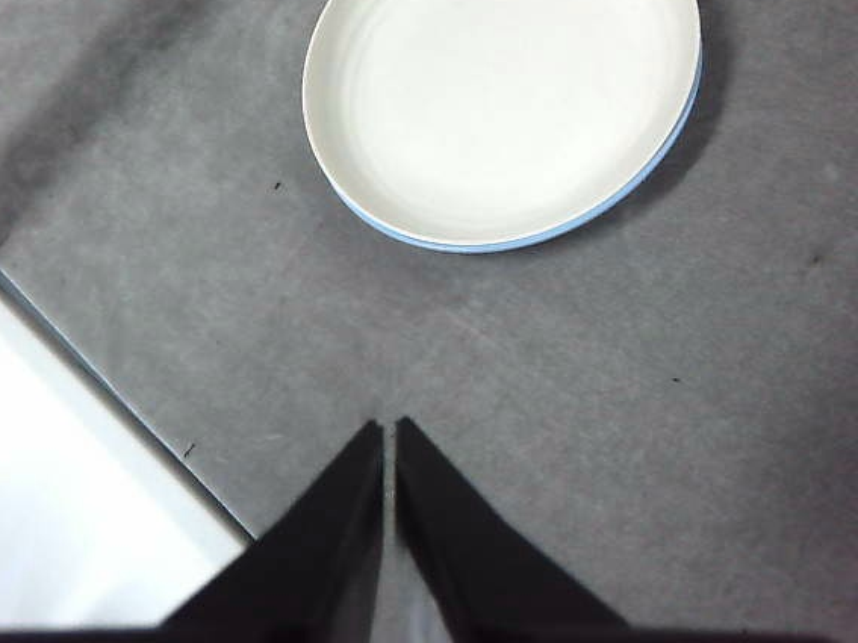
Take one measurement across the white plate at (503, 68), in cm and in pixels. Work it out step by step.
True size: about 20.2 cm
Opposite edges: (303, 84), (696, 84)
Apparent size = 696 - 303 = 393 px
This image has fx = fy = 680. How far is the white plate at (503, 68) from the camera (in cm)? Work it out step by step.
Distance = focal length * true size / apparent size = 680 * 20.2 / 393 = 35.0 cm
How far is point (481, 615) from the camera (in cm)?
6.7
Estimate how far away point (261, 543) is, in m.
0.081
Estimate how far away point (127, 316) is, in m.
0.410
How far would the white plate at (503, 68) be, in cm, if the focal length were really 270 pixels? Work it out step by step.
Distance = focal length * true size / apparent size = 270 * 20.2 / 393 = 13.9 cm
